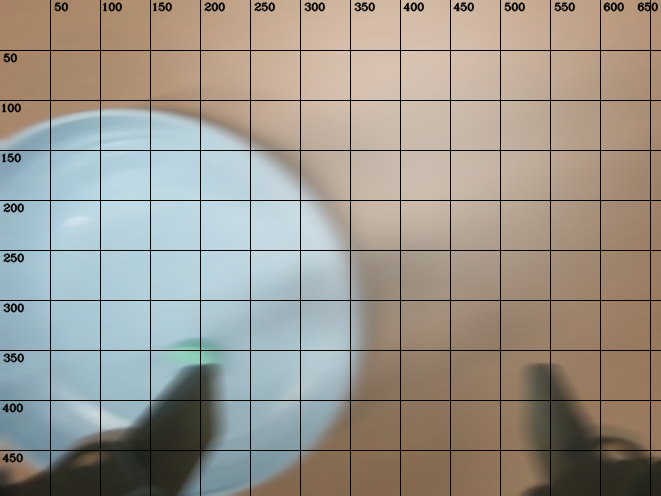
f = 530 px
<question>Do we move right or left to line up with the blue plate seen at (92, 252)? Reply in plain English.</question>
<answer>With the gripper as reference, the blue plate seen at (92, 252) sits to the left.</answer>
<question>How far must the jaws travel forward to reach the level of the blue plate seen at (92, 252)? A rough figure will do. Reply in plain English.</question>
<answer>Depth-wise, along the approach, the blue plate seen at (92, 252) lies in front of the fingers by 9 cm.</answer>
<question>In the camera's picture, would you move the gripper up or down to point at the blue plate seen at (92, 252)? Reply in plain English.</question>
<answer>To point right at the blue plate seen at (92, 252), the image-frame shift for the gripper is up.</answer>
